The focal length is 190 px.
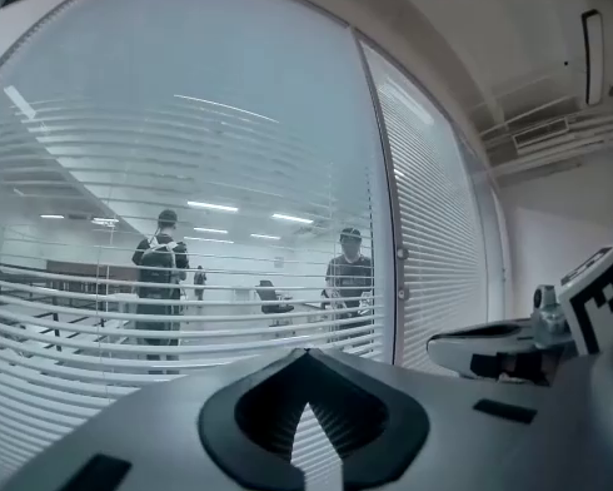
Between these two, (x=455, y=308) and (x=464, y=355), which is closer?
(x=464, y=355)

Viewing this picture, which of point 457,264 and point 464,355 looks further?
point 457,264

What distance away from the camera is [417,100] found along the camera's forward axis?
782mm

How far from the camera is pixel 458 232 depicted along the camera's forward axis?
0.70m

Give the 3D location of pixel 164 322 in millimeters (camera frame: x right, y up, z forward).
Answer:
(-187, -98, 200)

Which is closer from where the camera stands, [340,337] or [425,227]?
[340,337]

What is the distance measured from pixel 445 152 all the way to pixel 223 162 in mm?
1076

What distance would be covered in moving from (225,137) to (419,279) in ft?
1.84

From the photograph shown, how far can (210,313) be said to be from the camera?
0.23 m

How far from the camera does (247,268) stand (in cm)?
27.1

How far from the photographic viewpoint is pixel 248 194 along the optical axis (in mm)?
289

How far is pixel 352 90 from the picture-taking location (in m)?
0.49

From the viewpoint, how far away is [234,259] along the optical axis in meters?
0.26

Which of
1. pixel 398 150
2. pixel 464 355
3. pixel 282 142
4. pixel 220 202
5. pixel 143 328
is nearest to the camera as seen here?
pixel 464 355

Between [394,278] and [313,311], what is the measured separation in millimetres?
223

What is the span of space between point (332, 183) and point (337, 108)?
0.773 ft

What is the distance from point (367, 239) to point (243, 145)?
30.5 centimetres

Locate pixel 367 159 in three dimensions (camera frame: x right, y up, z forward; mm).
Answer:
(153, 219, 450)

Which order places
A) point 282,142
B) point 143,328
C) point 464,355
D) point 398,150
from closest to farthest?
point 464,355
point 143,328
point 282,142
point 398,150

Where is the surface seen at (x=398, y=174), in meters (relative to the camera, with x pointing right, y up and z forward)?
(0.264, 0.207, 0.503)

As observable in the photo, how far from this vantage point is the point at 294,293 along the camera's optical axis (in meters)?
0.30

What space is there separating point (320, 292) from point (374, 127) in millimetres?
496

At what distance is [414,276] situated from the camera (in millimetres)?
464
